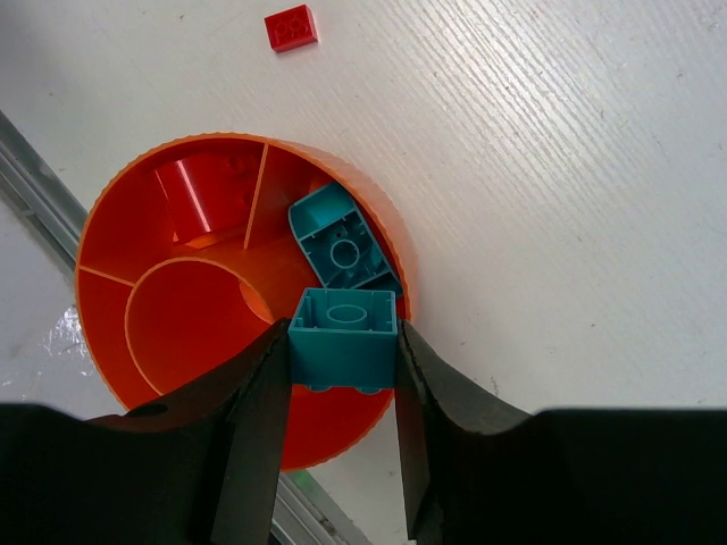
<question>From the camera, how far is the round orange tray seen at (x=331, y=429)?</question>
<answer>0.205 m</answer>
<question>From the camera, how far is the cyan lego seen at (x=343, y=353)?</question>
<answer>0.133 m</answer>
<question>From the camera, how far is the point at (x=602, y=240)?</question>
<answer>0.239 m</answer>
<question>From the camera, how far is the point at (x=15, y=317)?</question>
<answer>0.318 m</answer>
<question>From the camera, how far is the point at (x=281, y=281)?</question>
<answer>0.174 m</answer>
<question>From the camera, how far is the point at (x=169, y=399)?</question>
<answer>0.080 m</answer>
